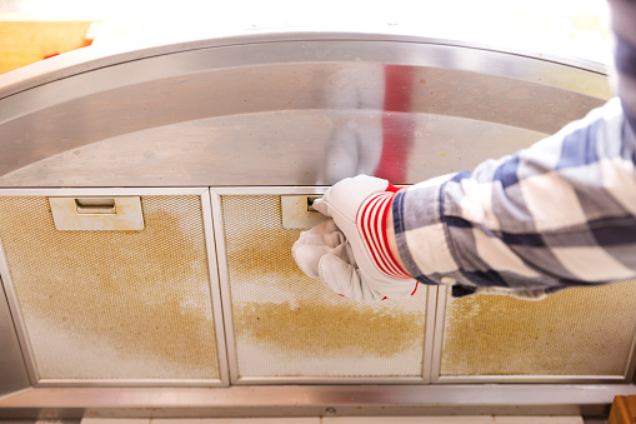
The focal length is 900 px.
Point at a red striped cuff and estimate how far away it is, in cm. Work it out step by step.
Position in the image: (379, 234)
Opposite edges: (371, 196), (389, 275)
Span in pixels = √((389 − 371)² + (275 − 196)²) = 81 px
Real span ≈ 8.2 cm
Depth = focal length × real span ÷ span in pixels = 900 × 8.2 ÷ 81 = 91.1 cm
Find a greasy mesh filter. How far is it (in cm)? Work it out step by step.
Position in the image: (306, 308)
Opposite edges: (226, 248), (419, 375)
Span in pixels = √((419 − 226)² + (375 − 248)²) = 231 px
Real span ≈ 31.9 cm
Depth = focal length × real span ÷ span in pixels = 900 × 31.9 ÷ 231 = 124.3 cm
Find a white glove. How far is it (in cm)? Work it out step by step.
Position in the image: (356, 245)
Opposite edges: (340, 181), (366, 302)
Span in pixels = √((366 − 340)² + (302 − 181)²) = 124 px
Real span ≈ 14.2 cm
Depth = focal length × real span ÷ span in pixels = 900 × 14.2 ÷ 124 = 103.1 cm
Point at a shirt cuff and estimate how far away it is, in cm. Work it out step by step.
Position in the image: (424, 233)
Opposite edges: (416, 184), (432, 283)
Span in pixels = √((432 − 416)² + (283 − 184)²) = 100 px
Real span ≈ 9.3 cm
Depth = focal length × real span ÷ span in pixels = 900 × 9.3 ÷ 100 = 83.7 cm
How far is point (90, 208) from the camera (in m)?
1.145
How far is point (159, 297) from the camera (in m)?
1.222
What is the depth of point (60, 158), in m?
1.089
